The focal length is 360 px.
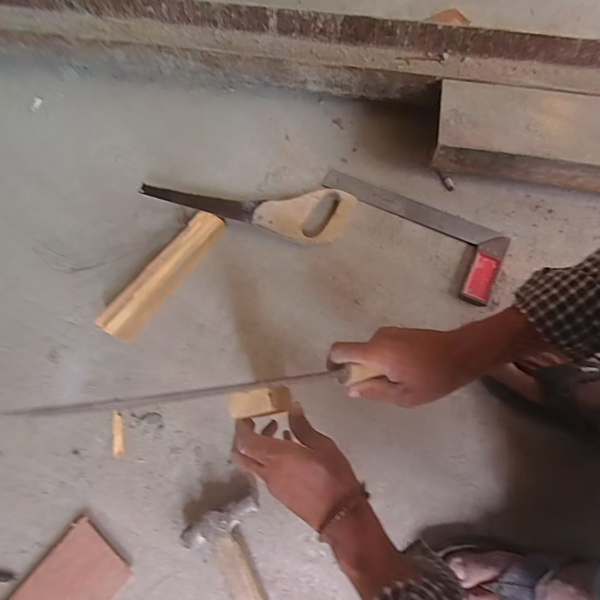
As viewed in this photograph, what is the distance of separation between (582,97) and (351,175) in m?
0.35

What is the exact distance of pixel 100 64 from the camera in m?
0.65

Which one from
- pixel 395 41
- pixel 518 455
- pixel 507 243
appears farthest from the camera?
pixel 395 41

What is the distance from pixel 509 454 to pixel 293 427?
29.7 centimetres

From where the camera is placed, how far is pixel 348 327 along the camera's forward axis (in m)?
0.53

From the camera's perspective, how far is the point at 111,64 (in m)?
0.65

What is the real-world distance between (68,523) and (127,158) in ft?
1.80

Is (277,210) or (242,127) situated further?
(242,127)

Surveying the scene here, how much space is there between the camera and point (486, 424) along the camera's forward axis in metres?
0.48

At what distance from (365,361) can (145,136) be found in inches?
21.54

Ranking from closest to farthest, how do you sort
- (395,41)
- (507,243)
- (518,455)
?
(518,455), (507,243), (395,41)

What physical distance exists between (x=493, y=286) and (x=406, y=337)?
0.824 feet

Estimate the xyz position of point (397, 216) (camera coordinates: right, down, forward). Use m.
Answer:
(0.156, -0.133, 0.579)

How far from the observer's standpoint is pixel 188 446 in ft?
1.57

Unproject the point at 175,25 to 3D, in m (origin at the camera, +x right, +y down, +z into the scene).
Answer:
(-0.227, -0.498, 0.659)

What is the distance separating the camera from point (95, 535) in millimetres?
440

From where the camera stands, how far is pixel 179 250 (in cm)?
54.0

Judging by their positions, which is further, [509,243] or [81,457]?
[509,243]

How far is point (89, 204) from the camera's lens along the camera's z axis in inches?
23.88

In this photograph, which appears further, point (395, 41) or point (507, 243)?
point (395, 41)

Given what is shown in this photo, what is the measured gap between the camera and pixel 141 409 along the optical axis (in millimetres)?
495

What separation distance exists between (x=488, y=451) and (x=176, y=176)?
2.050 ft

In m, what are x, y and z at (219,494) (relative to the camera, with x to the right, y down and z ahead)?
(-0.101, 0.246, 0.458)
